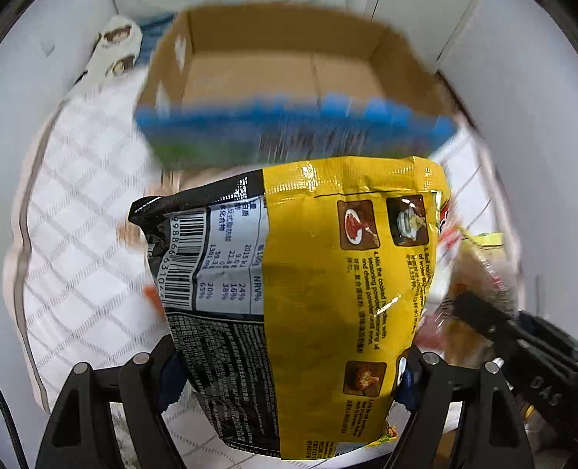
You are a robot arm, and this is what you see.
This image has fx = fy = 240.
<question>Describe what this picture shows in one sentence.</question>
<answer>A black gripper is at a shiny yellow and black packet, with an open cardboard box and other packaged items on a white patterned surface behind it.</answer>
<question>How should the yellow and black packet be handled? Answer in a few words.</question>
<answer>Grip gently, without crushing it</answer>
<question>between the surface at (418,133) and the surface at (262,213) which is further from camera
Answer in a sentence.</question>
<answer>Between the surface at (262,213) and the surface at (418,133), the one that lies farther from the camera is the surface at (418,133).</answer>
<question>Are the camera and the large yellow-and-black noodle packet located at (321,277) separated by more than 120 mm?</question>
<answer>No.</answer>
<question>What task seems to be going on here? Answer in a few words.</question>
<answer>Picking up packaged goods</answer>
